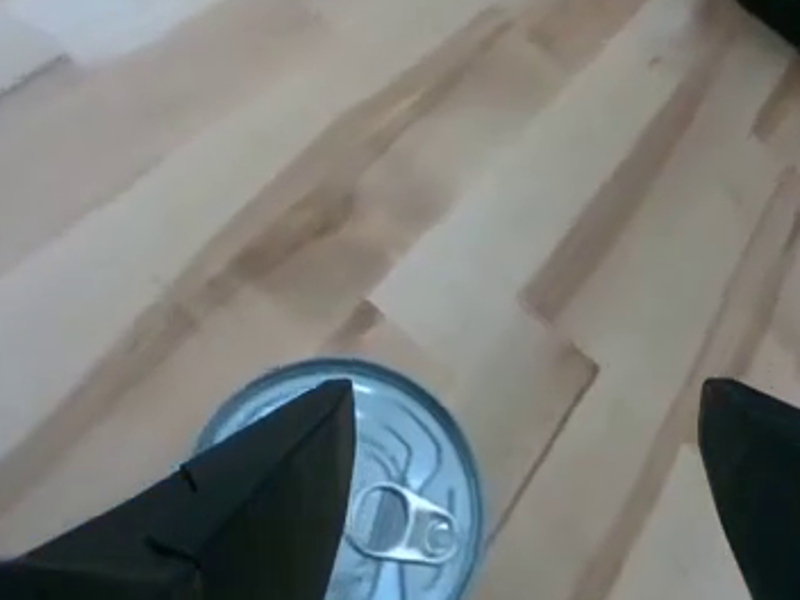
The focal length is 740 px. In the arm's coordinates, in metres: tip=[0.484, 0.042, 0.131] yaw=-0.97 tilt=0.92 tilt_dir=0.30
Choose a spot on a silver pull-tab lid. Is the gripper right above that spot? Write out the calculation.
Silver pull-tab lid: at (398, 528)
Spot straight below the gripper: (334, 552)
Gap right in the picture ≈ 0.012 m
Gap up in the picture ≈ 0.004 m
Picture right, in the arm's axes = (cos(yaw), sin(yaw)) = (cos(-0.97), sin(-0.97)) = (0.565, -0.825)
Picture up, in the arm's axes = (-sin(yaw), cos(yaw)) = (0.825, 0.565)
Move = gap right × picture right + gap up × picture up = 0.012 × (0.565, -0.825) + 0.004 × (0.825, 0.565) = (0.010, -0.008) m
Goal = tip + move = (0.484, 0.042) + (0.010, -0.008) = (0.494, 0.034) m
Distance to move = √(0.010² + (-0.008)²) = 0.013 m
Lined up (within 0.02 m)? 0.013 < 0.02, so yes
